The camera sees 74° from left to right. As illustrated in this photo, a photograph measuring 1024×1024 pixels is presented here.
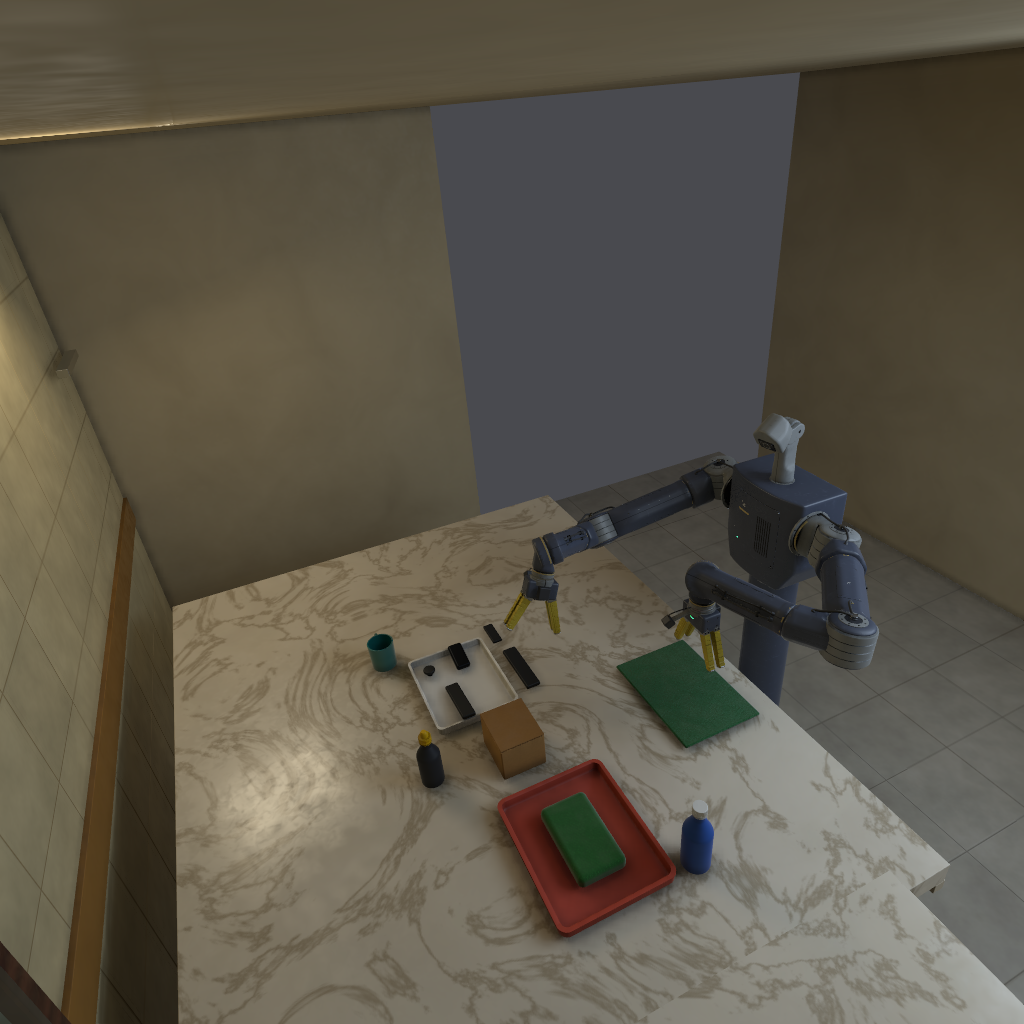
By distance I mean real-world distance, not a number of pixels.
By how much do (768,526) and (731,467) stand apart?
252mm

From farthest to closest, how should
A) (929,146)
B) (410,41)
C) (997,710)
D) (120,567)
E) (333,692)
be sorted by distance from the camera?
(929,146), (997,710), (120,567), (333,692), (410,41)

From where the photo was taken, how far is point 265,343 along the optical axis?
10.091 ft

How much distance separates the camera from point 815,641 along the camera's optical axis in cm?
144.1

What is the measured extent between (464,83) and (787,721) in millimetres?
1653

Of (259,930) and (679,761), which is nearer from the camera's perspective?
(259,930)

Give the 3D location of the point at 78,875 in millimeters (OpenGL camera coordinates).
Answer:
(-960, -805, -1508)

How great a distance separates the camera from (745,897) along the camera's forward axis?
1.424 metres

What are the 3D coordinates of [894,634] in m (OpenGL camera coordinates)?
(1.869, -0.599, -3.326)

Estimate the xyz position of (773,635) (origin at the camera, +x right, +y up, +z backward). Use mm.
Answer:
(840, -397, -2186)

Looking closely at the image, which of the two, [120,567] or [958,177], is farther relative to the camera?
[958,177]

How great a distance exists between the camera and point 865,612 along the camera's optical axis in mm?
1477

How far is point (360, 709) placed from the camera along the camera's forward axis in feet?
6.475

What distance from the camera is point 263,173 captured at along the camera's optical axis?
2.787 metres

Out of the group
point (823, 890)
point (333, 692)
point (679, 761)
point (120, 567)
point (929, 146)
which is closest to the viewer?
point (823, 890)

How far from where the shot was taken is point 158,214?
8.864 ft

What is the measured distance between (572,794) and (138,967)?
116.3cm

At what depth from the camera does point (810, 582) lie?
3725 mm

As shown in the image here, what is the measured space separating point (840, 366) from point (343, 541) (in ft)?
9.785

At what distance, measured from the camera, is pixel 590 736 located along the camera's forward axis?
182.0cm

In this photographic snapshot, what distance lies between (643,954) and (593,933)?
0.341ft

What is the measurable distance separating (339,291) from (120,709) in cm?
195.0

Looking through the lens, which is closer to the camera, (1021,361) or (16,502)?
(16,502)
